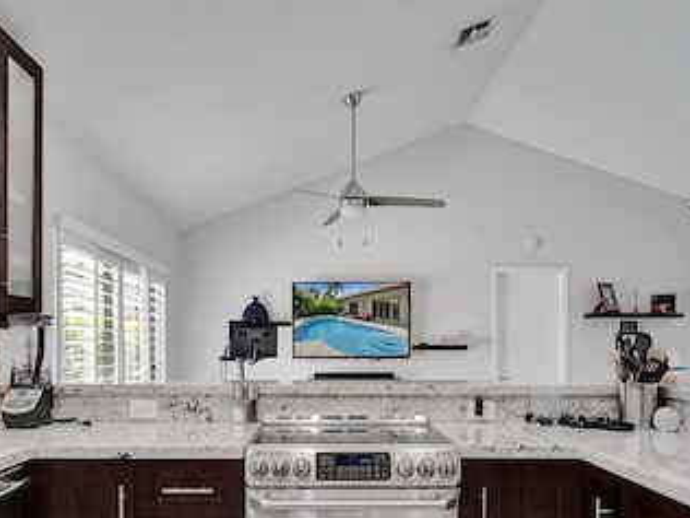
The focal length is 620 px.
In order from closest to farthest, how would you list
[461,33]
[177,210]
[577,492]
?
[577,492] → [461,33] → [177,210]

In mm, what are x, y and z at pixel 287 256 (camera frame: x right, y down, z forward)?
(-603, 13, 6463)

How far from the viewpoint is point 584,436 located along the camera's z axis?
7.28ft

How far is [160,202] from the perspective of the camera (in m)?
5.20

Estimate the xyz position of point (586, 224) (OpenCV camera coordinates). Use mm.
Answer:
(2468, -314, 6585)

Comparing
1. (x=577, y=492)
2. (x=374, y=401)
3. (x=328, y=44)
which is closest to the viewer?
(x=577, y=492)

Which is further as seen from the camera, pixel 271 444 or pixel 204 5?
pixel 204 5

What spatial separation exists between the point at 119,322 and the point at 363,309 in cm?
270

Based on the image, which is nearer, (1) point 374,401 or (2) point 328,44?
(1) point 374,401

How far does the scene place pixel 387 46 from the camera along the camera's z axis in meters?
3.95

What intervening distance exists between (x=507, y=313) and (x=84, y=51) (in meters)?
4.84

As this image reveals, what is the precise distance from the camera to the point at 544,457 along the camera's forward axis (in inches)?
79.2

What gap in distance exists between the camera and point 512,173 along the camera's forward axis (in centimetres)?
663

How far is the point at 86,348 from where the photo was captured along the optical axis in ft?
11.7

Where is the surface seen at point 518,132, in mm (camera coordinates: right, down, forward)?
(1703, -1198, 6444)

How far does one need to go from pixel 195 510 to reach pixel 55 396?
1.05 metres

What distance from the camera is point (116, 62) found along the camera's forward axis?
9.32 ft

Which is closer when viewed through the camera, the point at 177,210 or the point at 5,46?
the point at 5,46

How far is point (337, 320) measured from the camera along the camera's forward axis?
6.27m

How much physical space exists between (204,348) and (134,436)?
429cm

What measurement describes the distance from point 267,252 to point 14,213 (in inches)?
164

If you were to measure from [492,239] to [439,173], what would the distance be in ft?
2.83

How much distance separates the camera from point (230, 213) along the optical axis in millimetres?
6492
